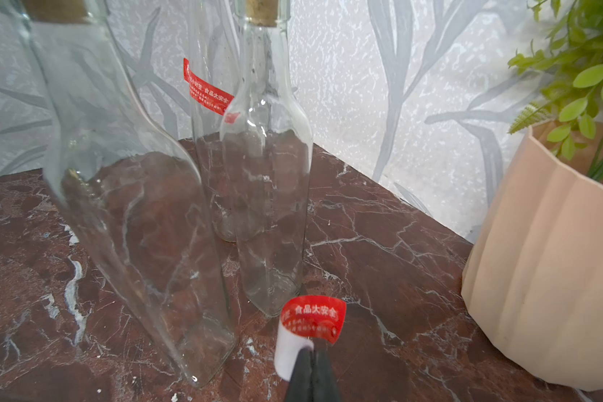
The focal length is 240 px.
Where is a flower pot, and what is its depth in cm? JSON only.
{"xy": [563, 292], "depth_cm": 18.4}
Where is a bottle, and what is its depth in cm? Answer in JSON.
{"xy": [121, 177], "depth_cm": 10.6}
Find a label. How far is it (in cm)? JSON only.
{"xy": [312, 316], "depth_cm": 11.3}
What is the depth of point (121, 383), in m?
0.215
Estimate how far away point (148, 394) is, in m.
0.210
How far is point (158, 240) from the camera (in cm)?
12.8
